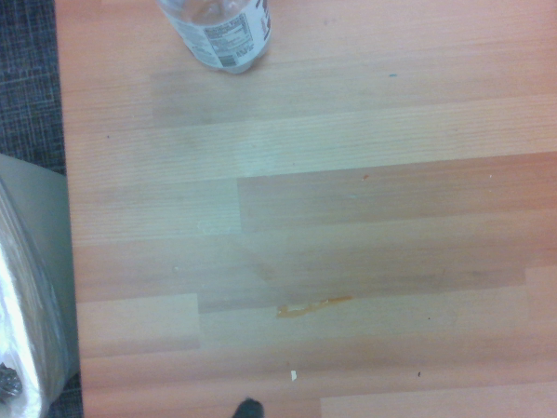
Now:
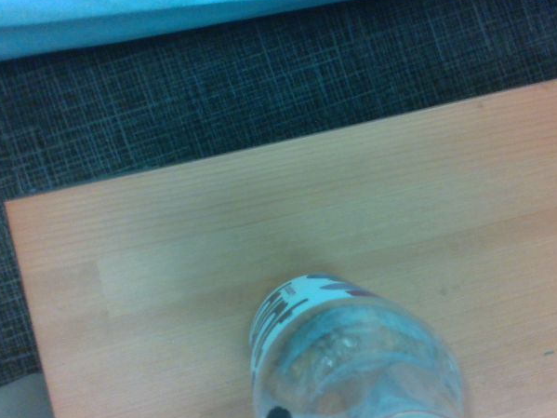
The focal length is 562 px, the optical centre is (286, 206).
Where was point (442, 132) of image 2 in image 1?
out of view
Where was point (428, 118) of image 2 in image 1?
out of view
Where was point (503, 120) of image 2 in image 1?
out of view
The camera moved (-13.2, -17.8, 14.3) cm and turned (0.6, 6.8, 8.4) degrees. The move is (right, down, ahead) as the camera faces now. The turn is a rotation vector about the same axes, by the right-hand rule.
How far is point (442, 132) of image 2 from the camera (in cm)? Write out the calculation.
In image 1: out of view, so can't triangulate
Depth ≈ 38.0 cm
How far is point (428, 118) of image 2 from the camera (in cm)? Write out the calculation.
In image 1: out of view, so can't triangulate
Depth ≈ 37.9 cm
